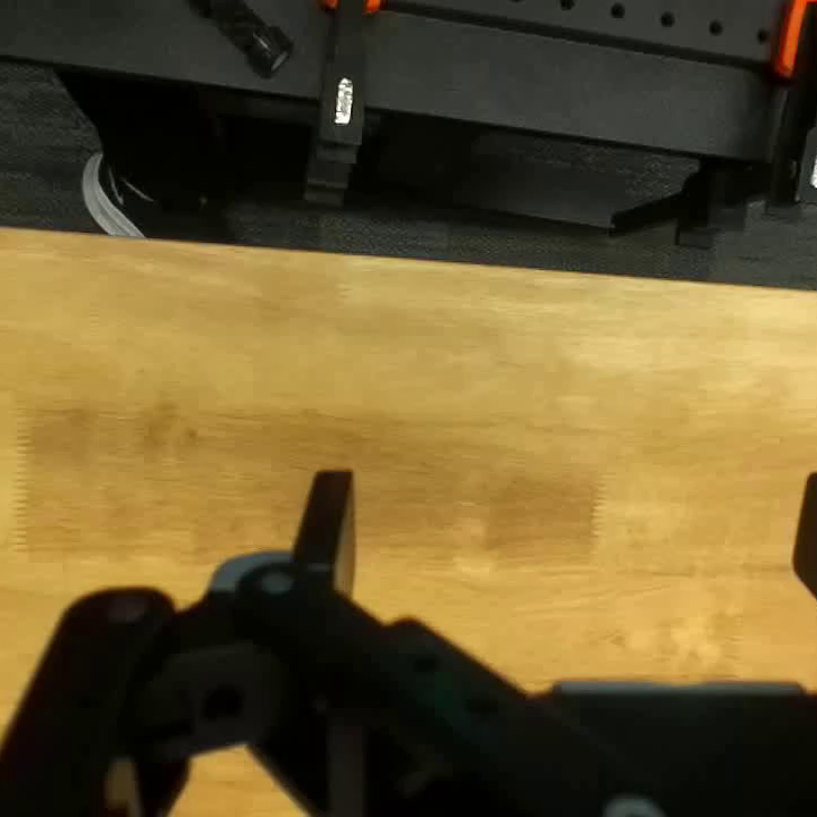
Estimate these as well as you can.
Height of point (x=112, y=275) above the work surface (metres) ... 0.00
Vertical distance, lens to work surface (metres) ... 0.40
